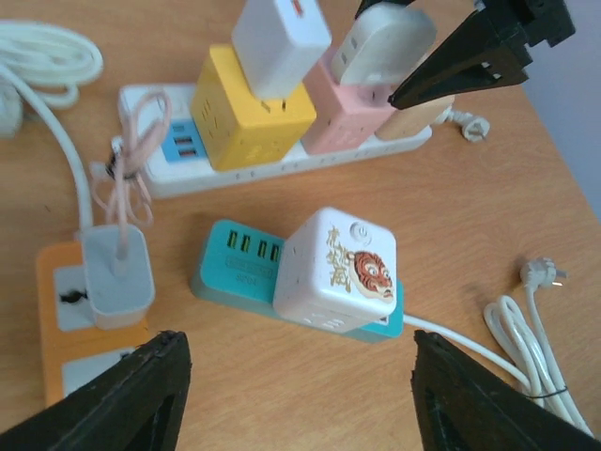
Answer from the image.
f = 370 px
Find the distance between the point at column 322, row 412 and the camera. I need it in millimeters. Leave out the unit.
258

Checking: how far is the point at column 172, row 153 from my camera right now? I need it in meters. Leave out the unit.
0.25

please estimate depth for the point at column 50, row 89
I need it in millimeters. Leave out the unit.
262

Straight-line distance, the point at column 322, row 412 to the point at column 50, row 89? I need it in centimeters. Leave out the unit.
30

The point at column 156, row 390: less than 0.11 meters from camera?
Yes.

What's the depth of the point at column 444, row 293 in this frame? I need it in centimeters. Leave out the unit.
35

